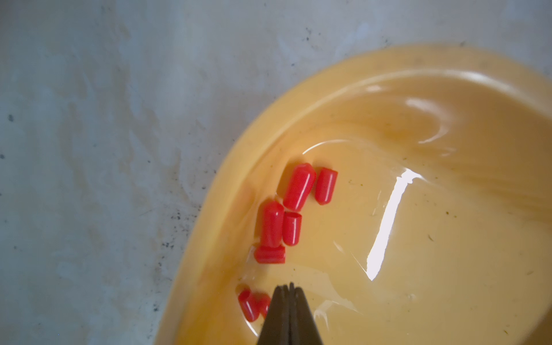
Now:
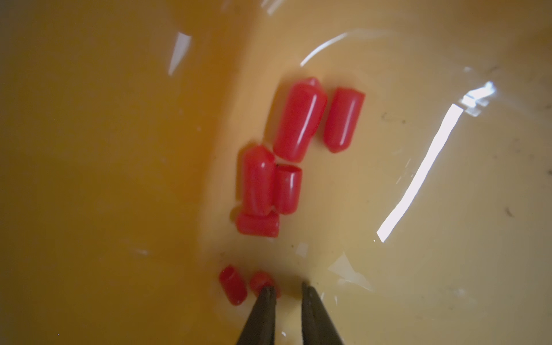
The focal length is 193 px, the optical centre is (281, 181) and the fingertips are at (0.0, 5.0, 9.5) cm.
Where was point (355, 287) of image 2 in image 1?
[341, 307]
